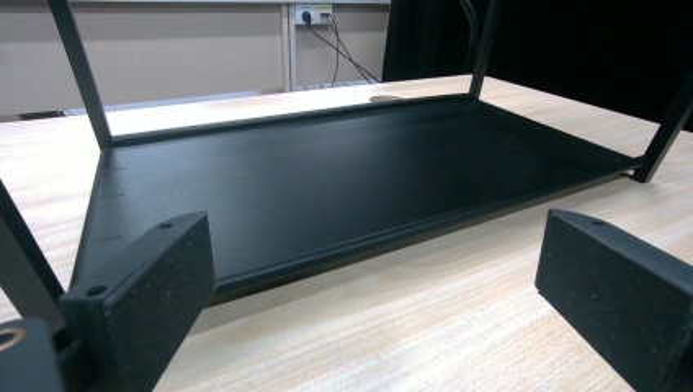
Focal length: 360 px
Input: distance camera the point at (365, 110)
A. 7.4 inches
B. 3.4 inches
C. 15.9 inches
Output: C
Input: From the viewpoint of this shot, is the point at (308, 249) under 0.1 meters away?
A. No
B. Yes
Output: A
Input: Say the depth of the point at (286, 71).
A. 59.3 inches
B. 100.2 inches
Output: A
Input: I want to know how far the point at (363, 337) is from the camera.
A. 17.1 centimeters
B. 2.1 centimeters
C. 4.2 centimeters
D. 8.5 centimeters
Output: A
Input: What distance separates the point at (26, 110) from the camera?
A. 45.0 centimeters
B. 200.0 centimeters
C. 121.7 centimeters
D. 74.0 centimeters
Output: C
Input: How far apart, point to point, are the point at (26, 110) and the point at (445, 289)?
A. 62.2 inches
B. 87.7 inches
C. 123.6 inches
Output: A
